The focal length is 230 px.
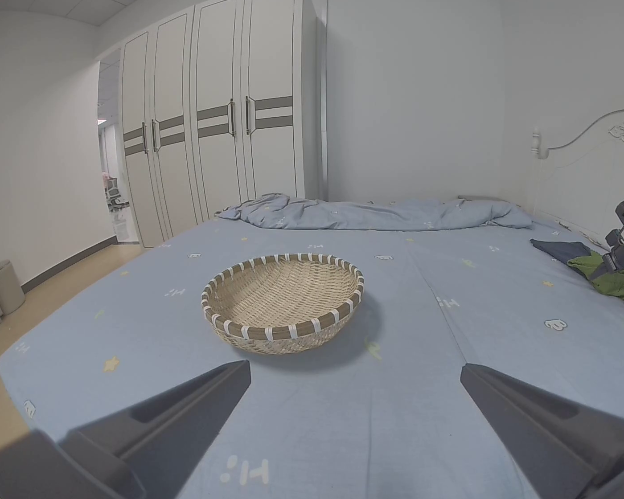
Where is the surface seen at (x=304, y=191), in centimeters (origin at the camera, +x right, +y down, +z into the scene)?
(-5.4, -36.7, 146.1)

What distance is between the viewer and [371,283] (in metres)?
0.506

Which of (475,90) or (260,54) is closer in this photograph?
(260,54)

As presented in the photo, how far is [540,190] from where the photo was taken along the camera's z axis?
979 mm

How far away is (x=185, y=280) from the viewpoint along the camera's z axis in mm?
590

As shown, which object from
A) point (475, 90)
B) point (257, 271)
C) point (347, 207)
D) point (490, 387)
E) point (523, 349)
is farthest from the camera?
point (475, 90)

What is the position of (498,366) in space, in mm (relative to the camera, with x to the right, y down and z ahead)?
(260, 173, 240)

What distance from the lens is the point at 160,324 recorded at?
16.47 inches

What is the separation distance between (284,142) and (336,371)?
53.67 inches

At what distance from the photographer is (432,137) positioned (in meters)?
1.586

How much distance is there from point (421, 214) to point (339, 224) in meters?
0.357

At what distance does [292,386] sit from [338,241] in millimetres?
560

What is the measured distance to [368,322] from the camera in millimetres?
383

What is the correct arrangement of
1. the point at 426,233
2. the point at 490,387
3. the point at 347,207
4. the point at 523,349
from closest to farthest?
the point at 490,387, the point at 523,349, the point at 426,233, the point at 347,207

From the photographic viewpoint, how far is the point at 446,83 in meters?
1.397

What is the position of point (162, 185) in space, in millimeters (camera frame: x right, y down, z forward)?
(-1176, -488, 1636)

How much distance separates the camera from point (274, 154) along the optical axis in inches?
55.15

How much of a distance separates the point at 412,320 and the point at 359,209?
0.692 metres

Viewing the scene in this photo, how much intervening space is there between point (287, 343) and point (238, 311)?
18.9 centimetres

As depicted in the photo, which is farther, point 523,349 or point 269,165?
point 269,165

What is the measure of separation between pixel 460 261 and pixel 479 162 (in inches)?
63.19

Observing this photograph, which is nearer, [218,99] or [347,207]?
[347,207]

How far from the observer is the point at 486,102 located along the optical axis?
1358 mm
